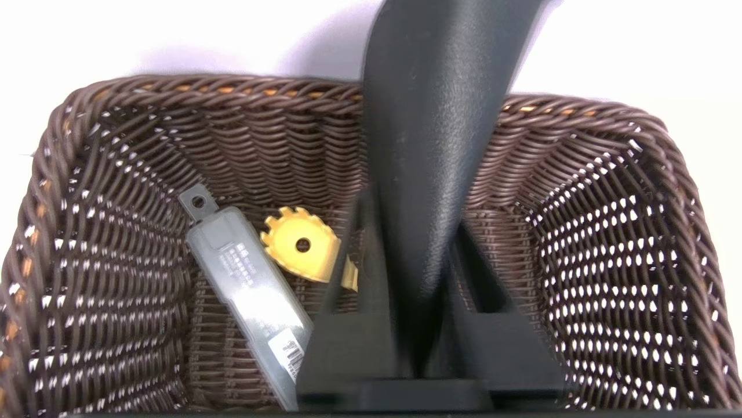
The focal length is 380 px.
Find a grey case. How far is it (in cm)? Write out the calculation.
Location: (249, 278)
Endpoints: (228, 307), (282, 275)
Span in the image = √((282 − 228)² + (307 − 275)²) = 63 px
Physical span ≈ 3.6 cm
Distance = focal length × physical span / span in the image = 380 × 3.6 / 63 = 21.7 cm
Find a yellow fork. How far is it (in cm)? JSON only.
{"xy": [304, 251], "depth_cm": 24.4}
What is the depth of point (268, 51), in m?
0.166
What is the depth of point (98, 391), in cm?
16.6
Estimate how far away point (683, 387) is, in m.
0.169
